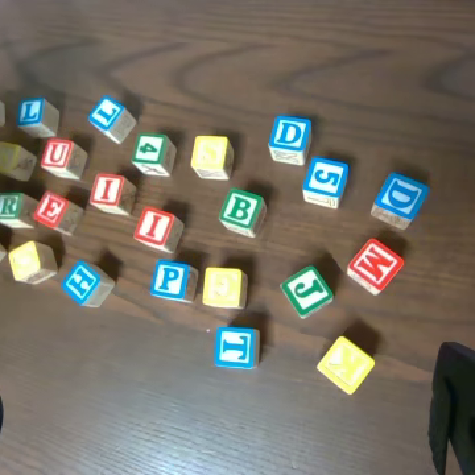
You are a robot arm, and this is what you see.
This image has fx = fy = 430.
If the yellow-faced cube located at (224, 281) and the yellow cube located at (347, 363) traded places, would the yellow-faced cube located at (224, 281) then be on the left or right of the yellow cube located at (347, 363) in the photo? right
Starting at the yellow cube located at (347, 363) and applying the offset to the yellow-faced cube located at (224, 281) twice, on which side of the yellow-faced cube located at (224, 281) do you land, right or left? left
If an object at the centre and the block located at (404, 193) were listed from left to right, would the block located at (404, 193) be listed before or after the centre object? after
